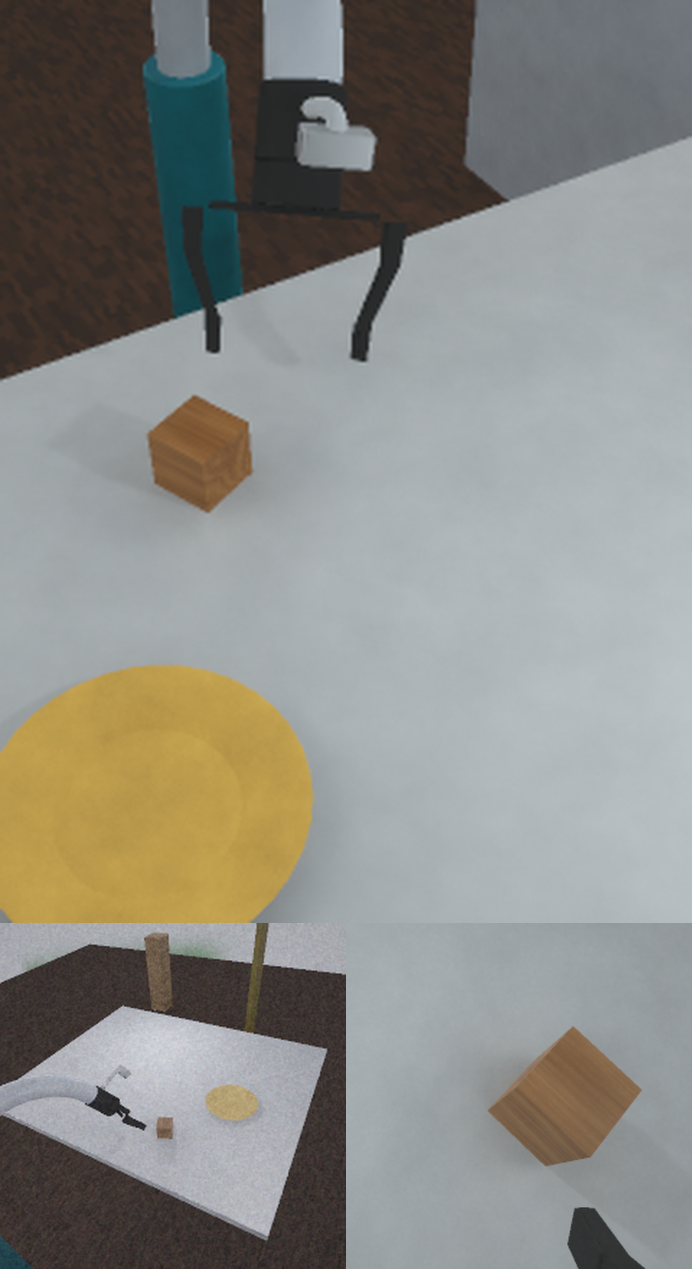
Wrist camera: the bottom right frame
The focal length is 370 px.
range to the cube near [565, 1101]: 20.5 cm.
the surface at [424, 1045] range from camera: 23.9 cm.
the surface at [503, 1244] depth estimate: 22.4 cm.
camera-to-surface at [385, 1179] distance: 20.7 cm.
